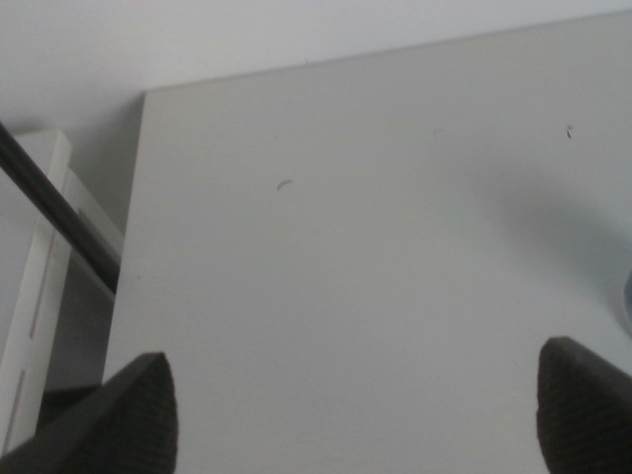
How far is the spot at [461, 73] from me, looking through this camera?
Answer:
587mm
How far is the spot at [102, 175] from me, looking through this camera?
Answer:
747mm
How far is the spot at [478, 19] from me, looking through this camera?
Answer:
595mm
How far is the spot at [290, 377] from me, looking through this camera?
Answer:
439mm
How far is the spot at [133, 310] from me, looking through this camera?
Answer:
498mm
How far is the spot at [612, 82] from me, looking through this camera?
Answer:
545mm
